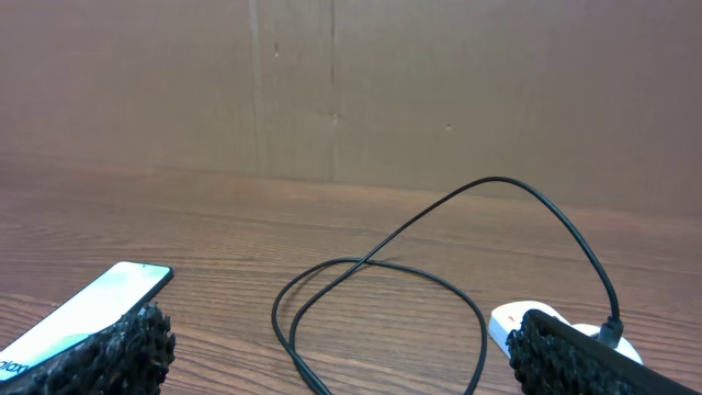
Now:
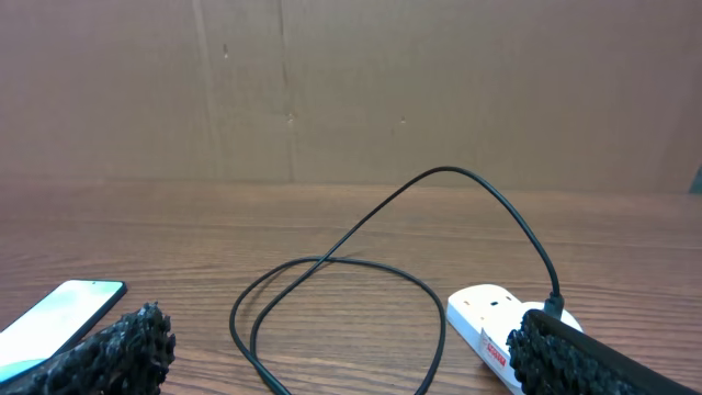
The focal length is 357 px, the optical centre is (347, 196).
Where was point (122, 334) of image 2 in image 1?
on the gripper
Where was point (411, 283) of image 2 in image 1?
[452, 293]
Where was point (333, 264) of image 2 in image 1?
[372, 267]
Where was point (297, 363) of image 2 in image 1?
[335, 363]
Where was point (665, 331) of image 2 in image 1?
out of view
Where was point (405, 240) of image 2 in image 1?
[445, 249]
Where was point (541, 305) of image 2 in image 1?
[595, 329]
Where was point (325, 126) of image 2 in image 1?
[368, 128]
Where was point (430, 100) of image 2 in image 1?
[478, 107]
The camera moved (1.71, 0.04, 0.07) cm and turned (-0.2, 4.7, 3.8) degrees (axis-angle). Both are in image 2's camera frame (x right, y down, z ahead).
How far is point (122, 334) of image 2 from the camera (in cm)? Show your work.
Match in image 1: it moves with the camera, so can't triangulate
Estimated depth ≈ 7.5 cm
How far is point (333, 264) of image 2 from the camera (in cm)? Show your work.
Match in image 1: (372, 267)
Lens distortion: small
With the camera's turn undone = (372, 267) rotated by (0.2, -4.7, -3.8) degrees = (347, 265)
Shift in x = 347 − 333 = 14 px
Pixels from centre = 347 − 347 = 0 px
Depth = (focal length × move right − pixels from centre × move ahead) / shift = (357 × 1.71 − 0 × 0.07) / 14 = (610.47 − 0) / 14 = 610.47 / 14 = 43.6 cm
